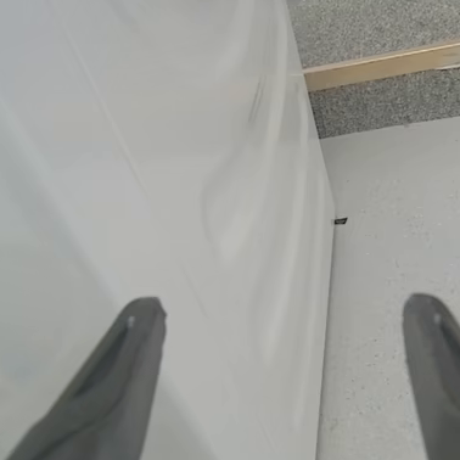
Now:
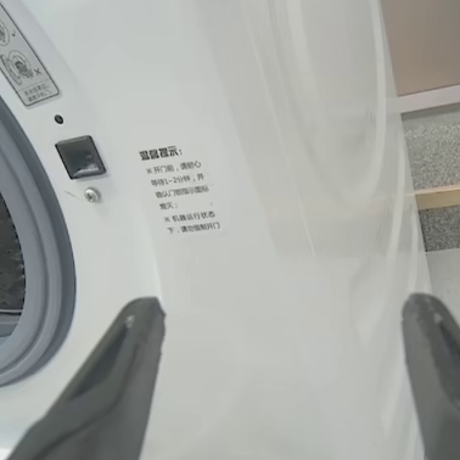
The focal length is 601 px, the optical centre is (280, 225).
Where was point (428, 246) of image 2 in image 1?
[325, 132]
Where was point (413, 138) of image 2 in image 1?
[305, 7]
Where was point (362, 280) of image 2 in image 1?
[222, 182]
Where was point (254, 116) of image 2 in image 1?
out of view
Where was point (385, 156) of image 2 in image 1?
[257, 21]
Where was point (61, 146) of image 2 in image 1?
out of view
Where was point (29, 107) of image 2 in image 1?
out of view
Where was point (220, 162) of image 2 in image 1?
out of view
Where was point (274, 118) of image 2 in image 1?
out of view
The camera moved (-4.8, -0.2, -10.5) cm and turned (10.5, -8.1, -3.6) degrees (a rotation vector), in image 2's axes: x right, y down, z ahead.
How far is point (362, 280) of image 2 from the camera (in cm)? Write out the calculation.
Match in image 1: (222, 182)
Lens distortion: small
With the camera's turn undone = (222, 182) rotated by (-10.5, 8.1, 3.6) degrees = (307, 292)
Parallax in x = 307 - 362 = -55 px
Pixels from centre = 307 - 280 = 27 px
Depth = (focal length * move right - pixels from centre * move ahead) / parallax = (601 * (-4.8) - 27 * (-10.5)) / (-55) = (-2884.8 - (-283.5)) / (-55) = -2601.3 / (-55) = 47.3 cm
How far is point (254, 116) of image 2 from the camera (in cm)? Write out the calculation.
Match in image 1: out of view, so can't triangulate
Depth: about 30.6 cm
